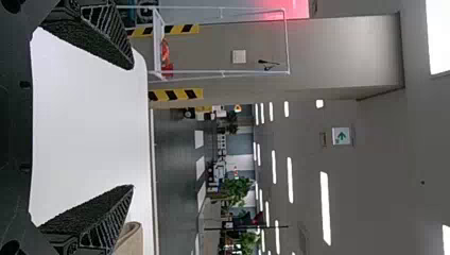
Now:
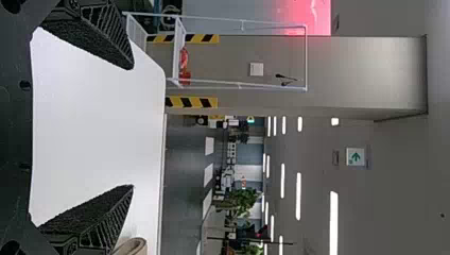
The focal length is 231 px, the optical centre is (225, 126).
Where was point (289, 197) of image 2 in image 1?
[281, 182]
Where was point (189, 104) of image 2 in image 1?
[174, 97]
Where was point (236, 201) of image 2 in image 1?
[230, 191]
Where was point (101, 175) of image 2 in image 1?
[88, 160]
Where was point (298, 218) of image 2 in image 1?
[292, 201]
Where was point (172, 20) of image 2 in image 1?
[149, 12]
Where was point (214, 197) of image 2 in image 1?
[208, 189]
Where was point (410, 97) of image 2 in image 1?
[388, 73]
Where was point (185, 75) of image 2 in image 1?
[167, 68]
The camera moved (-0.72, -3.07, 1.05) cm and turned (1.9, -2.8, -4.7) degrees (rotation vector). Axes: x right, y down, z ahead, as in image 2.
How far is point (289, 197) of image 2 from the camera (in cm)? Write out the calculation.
Same point in image 1: (281, 182)
Lens distortion: small
Without the rotation = (281, 182) rotated by (-1.9, 2.8, 4.7) degrees = (288, 196)
Parallax in x = 288 - 289 = -1 px, too small to triangulate
Depth by eye ≈ 736.0 cm
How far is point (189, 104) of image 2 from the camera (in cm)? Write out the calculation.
Same point in image 1: (174, 97)
Lens distortion: small
Without the rotation = (174, 97) rotated by (-1.9, 2.8, 4.7) degrees = (188, 101)
Parallax in y = 101 - 104 = -3 px, too small to triangulate
Depth by eye ≈ 223.1 cm
